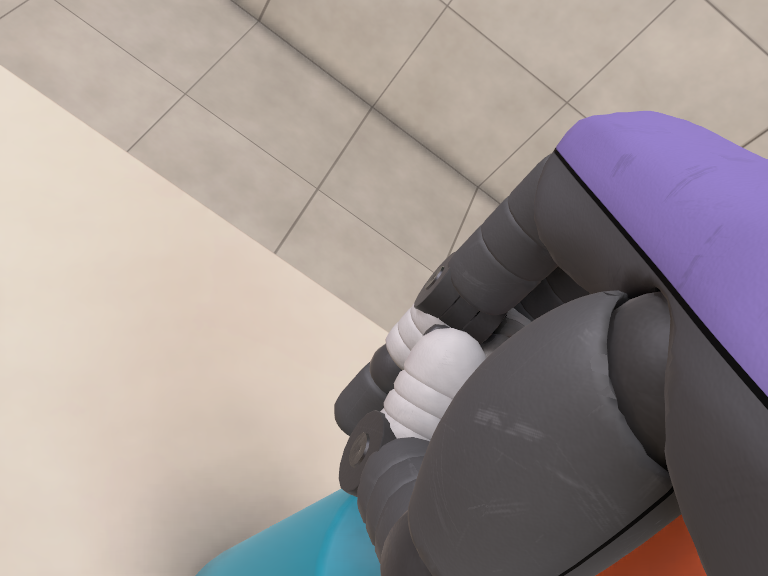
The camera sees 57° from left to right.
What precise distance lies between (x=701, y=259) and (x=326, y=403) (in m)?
0.27

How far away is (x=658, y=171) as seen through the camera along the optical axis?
95 millimetres

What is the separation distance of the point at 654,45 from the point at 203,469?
1224 millimetres

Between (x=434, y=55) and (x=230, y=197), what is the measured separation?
0.51m

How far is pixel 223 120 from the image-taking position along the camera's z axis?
133.7 cm

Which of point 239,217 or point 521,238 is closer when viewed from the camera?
point 521,238

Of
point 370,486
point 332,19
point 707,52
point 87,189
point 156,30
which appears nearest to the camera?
point 370,486

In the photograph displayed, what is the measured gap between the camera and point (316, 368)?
34.1 centimetres

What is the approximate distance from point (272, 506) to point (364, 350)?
93 millimetres

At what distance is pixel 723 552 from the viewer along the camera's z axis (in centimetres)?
6.5

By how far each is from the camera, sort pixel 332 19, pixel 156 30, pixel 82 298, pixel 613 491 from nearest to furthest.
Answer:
pixel 613 491, pixel 82 298, pixel 156 30, pixel 332 19

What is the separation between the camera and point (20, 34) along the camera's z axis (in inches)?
47.35

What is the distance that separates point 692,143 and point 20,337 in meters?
0.26

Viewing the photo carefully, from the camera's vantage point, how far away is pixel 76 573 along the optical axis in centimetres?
25.3

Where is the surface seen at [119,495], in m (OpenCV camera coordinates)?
(-0.102, 0.080, 0.272)

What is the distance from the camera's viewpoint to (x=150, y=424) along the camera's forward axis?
11.41 inches

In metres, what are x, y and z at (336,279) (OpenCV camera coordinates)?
(-0.087, -0.016, 1.297)

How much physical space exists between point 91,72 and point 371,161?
0.56 metres

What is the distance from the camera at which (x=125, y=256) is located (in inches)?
12.54

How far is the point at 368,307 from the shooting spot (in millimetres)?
1304

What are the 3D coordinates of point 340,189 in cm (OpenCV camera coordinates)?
(-8.6, -19.6, 140.5)

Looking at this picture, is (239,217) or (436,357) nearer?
(436,357)

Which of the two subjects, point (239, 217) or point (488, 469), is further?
point (239, 217)
